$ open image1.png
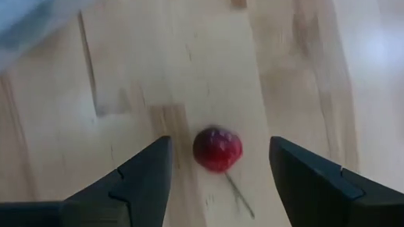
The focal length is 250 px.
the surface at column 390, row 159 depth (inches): 6.9
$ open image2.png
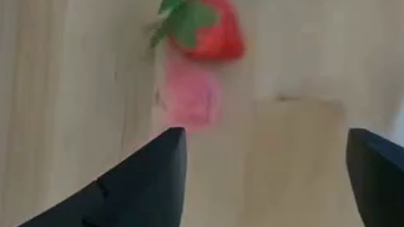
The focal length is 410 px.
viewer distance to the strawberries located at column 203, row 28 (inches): 6.5
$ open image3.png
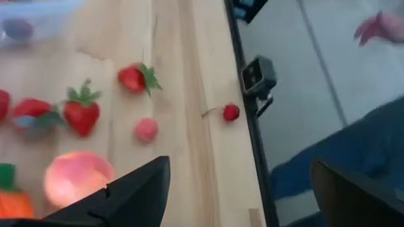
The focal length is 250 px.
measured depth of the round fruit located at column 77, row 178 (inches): 9.2
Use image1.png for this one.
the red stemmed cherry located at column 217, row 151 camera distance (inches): 5.1
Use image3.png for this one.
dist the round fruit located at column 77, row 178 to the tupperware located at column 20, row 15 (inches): 6.3
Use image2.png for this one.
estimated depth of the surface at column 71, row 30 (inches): 7.8
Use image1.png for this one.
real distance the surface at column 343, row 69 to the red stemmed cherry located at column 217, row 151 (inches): 4.1
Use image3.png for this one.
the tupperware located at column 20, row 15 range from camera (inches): 9.6
